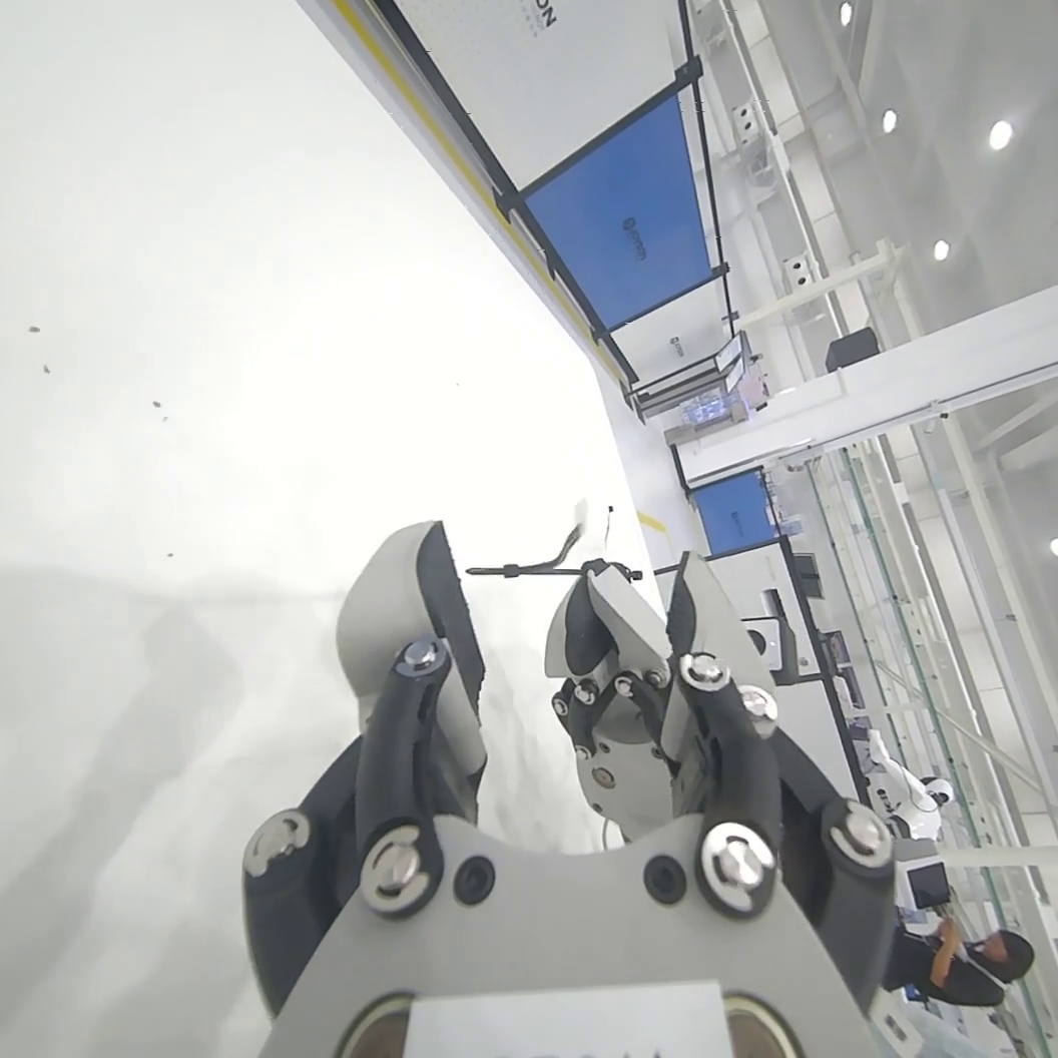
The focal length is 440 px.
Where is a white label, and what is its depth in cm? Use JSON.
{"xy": [645, 1019], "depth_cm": 4.7}
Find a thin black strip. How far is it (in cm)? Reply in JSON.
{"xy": [690, 71], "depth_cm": 156.6}
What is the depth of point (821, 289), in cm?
355.3
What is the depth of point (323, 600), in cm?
17.7
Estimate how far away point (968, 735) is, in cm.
389.3
